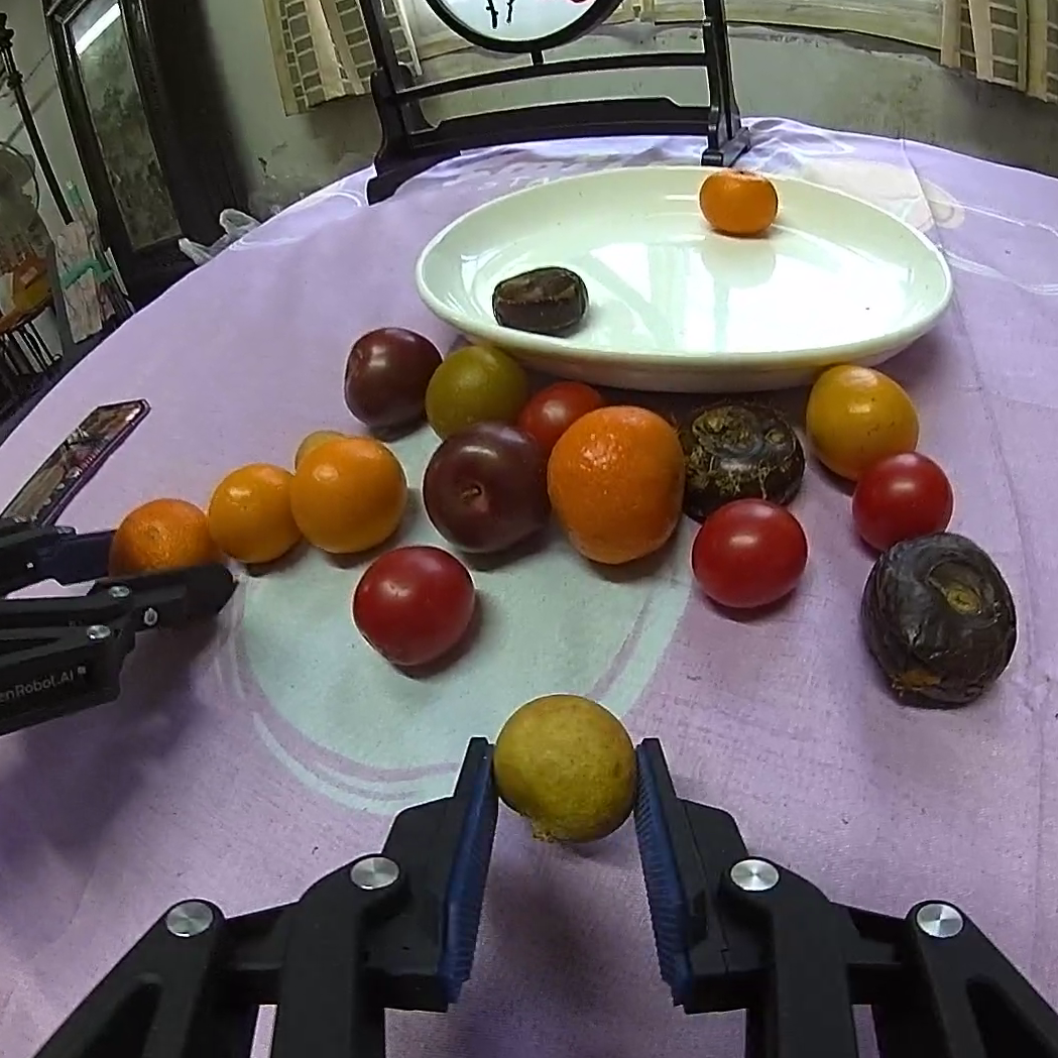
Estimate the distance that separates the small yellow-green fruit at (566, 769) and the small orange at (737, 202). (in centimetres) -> 32.4 cm.
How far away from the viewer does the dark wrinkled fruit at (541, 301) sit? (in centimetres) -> 23.4 cm.
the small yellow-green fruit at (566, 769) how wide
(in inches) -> 1.0 in.
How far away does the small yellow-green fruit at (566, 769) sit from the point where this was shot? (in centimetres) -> 10.7 cm.
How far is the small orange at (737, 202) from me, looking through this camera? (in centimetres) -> 28.7 cm.
